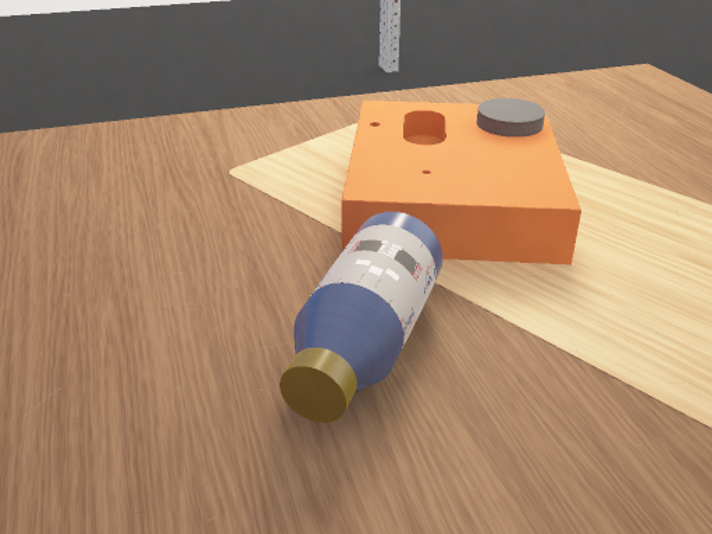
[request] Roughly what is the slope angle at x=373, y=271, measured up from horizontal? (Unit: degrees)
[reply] 12
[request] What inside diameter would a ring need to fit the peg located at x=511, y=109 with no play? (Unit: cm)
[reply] 4.7
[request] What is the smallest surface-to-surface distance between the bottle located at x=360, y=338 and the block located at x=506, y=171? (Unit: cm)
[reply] 2.7
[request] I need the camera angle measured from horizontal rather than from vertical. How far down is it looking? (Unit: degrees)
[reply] 33
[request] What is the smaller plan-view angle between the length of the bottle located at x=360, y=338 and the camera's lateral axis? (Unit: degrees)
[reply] 70
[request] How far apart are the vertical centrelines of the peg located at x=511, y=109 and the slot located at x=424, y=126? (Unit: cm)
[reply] 6.1
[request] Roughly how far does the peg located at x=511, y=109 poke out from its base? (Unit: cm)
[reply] 1.1
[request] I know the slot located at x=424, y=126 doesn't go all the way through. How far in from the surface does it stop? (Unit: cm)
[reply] 1.9
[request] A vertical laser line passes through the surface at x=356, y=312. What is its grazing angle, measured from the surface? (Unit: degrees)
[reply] 58
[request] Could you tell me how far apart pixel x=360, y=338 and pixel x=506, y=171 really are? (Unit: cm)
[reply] 19.2
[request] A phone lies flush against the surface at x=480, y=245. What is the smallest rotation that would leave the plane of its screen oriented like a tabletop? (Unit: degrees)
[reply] 90
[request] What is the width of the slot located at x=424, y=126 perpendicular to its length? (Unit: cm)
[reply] 3.0
